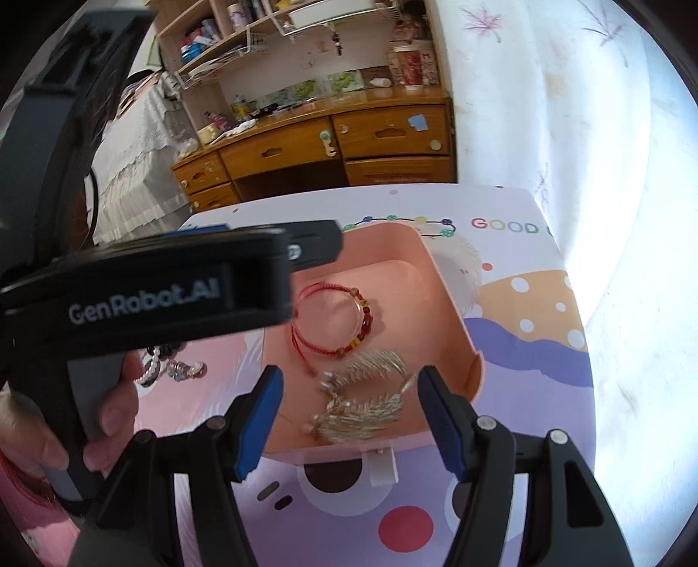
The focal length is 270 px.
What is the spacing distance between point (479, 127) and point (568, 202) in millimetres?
216

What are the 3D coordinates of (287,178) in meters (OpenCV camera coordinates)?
(-0.281, -0.541, 1.075)

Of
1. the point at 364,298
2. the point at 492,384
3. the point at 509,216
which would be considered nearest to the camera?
the point at 492,384

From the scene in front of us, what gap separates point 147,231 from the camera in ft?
3.851

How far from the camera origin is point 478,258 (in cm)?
23.6

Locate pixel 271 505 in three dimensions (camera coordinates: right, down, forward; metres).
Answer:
(-0.055, 0.142, 0.139)

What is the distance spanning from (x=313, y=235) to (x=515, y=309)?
18.1 cm

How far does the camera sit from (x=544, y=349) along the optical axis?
16.3 cm

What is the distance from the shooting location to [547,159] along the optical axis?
19.8 cm

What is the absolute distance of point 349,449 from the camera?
12.2 cm

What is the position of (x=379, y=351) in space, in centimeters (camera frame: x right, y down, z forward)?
(2.2, 3.8, 19.5)

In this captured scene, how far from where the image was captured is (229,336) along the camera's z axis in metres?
0.248

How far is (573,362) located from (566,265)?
11.1cm

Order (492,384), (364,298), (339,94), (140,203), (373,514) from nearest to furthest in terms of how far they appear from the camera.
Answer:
(373,514) → (492,384) → (364,298) → (339,94) → (140,203)

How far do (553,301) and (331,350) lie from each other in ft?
0.646

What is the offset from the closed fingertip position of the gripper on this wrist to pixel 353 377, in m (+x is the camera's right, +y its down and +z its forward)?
(0.001, 0.019, 0.058)

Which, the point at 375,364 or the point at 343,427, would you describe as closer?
the point at 343,427

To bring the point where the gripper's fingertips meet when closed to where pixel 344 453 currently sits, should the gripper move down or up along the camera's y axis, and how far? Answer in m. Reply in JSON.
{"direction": "down", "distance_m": 0.049}

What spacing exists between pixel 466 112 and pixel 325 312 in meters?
0.362

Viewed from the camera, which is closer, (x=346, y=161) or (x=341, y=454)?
(x=341, y=454)

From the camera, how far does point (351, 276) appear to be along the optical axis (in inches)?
10.01

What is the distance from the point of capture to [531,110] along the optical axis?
231 mm

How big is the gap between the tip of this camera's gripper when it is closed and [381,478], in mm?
60

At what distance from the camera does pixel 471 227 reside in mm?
265

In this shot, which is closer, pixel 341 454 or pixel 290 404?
pixel 341 454

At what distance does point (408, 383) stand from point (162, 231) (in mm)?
1499

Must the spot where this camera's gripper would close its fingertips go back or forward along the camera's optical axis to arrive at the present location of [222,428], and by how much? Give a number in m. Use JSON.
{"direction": "back", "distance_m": 0.059}
